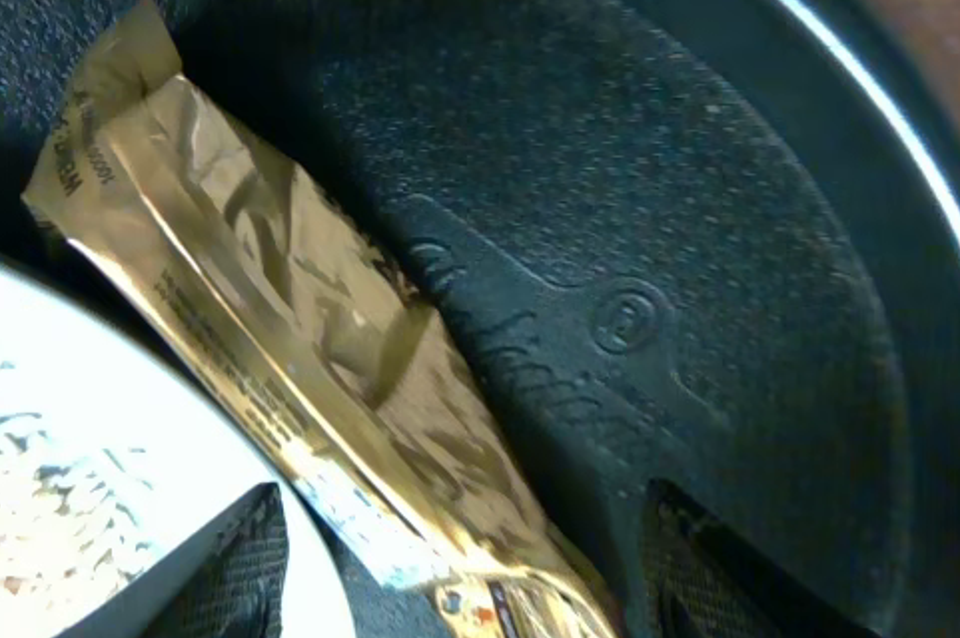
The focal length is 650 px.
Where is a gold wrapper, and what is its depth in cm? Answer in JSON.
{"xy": [198, 216], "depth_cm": 9.7}
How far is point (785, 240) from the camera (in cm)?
13.6
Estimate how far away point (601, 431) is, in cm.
14.3
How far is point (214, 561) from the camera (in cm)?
7.0
